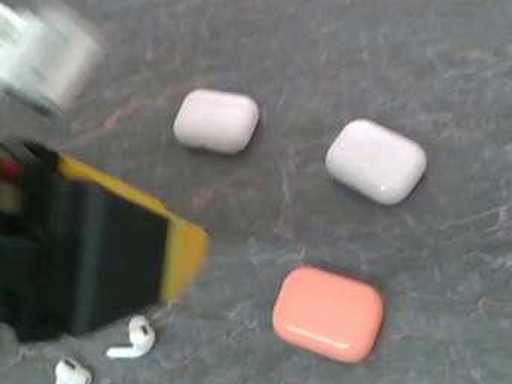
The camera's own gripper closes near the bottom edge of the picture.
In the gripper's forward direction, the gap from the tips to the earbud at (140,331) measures 203mm.
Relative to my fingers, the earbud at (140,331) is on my left.
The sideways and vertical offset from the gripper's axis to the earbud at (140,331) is 78mm left and 176mm down.
